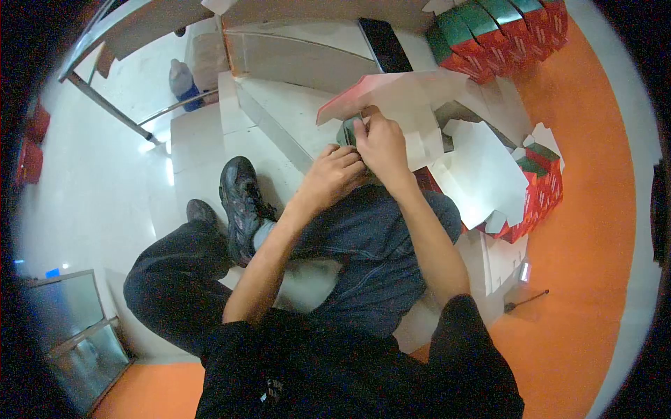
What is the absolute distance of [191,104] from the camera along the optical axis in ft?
2.654

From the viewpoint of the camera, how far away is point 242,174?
1.460 feet

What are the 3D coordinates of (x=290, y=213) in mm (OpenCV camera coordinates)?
(-80, 1, 333)

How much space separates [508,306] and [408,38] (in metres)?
0.974

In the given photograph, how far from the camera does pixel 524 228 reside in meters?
0.451

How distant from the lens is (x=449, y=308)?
0.287 meters

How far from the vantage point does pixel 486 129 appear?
14.08 inches

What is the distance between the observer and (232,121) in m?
0.522

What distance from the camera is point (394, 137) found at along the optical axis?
28.4 cm

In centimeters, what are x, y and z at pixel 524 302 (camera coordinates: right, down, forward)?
(76.3, 37.2, 58.1)

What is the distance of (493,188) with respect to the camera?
1.330ft

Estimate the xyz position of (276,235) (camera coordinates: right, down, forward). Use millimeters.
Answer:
(-97, 35, 313)

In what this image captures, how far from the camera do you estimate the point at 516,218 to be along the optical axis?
1.220 ft

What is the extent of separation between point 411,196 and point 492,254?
0.525m
